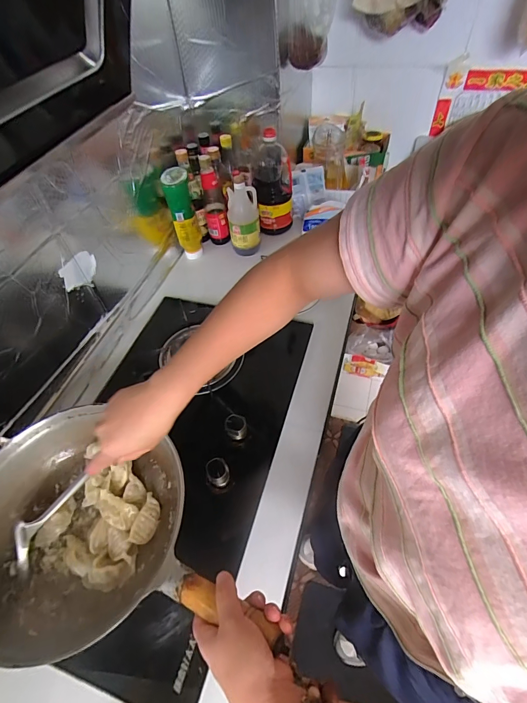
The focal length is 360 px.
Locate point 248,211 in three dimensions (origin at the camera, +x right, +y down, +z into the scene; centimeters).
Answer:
(-4.0, -37.2, 95.2)

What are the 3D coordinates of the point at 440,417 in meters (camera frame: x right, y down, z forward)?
(0.115, 0.043, 0.234)

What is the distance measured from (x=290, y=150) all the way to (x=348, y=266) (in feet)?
3.397

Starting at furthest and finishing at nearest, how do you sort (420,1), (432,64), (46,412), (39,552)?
(432,64), (420,1), (46,412), (39,552)

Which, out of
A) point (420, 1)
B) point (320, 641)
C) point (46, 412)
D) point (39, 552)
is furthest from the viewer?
point (320, 641)

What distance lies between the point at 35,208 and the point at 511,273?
2.347 ft

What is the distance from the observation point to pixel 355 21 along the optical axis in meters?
0.929

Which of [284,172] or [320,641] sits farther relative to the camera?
[320,641]

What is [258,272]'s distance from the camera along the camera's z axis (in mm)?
423

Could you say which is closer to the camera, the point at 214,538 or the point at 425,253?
the point at 425,253

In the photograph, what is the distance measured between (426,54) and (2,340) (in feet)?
4.166

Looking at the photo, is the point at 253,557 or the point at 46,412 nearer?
the point at 253,557

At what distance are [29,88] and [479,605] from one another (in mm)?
778

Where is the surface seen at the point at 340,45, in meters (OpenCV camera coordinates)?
(0.206, -0.815, 0.958)

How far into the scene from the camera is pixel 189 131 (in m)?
1.030

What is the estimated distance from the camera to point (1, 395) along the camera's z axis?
2.269 ft

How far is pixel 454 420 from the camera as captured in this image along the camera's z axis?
0.226 metres

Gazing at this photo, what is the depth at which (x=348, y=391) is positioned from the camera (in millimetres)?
1545

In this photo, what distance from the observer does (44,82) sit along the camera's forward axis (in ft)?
1.710

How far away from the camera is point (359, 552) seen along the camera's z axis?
416mm

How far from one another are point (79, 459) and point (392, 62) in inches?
48.08

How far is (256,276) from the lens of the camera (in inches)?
16.49

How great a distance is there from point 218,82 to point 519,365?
1122mm
